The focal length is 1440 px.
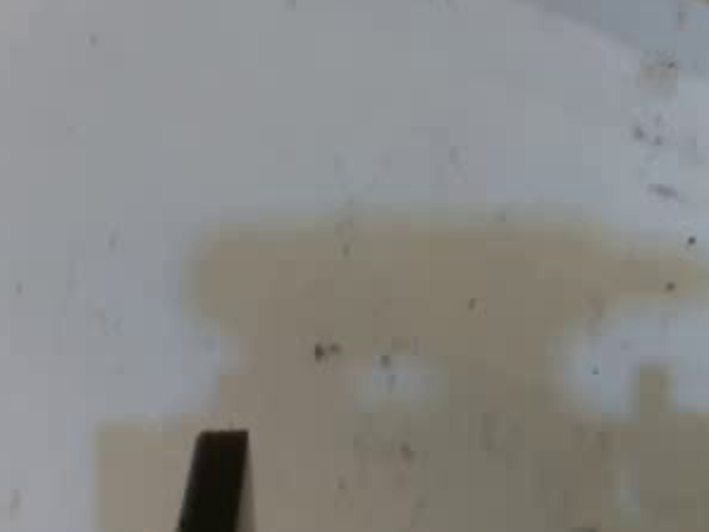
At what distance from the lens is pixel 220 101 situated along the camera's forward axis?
0.330 metres

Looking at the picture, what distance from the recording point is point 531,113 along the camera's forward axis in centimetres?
31.6

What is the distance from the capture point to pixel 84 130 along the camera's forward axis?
0.338 metres

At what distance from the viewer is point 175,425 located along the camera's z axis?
0.340m

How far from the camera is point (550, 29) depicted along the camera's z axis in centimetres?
31.3

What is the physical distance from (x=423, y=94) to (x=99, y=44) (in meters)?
0.078

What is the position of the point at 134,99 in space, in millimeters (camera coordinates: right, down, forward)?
(-51, -39, 335)

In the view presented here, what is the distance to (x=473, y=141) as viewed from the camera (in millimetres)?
319

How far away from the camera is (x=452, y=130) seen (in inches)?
12.59

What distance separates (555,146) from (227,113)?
0.245 feet

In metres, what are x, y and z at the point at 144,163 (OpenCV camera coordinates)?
(-0.049, -0.024, 0.336)

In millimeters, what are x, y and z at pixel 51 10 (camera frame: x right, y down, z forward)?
(-72, -61, 337)

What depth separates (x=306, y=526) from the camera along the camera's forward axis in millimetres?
335

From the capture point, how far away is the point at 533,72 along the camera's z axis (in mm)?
315
